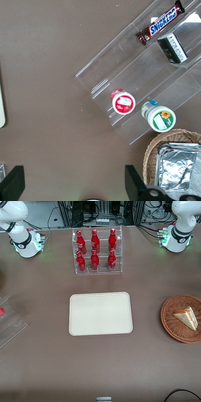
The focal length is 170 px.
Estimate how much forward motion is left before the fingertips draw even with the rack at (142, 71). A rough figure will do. Approx. 346 mm
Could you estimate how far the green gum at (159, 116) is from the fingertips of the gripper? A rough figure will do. Approx. 262 mm
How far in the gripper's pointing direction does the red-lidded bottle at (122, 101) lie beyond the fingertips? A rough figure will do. Approx. 268 mm
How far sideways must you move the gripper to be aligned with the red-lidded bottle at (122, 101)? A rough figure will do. 97 mm to the right
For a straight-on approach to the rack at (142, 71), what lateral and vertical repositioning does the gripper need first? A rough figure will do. 166 mm to the right, then 111 mm up
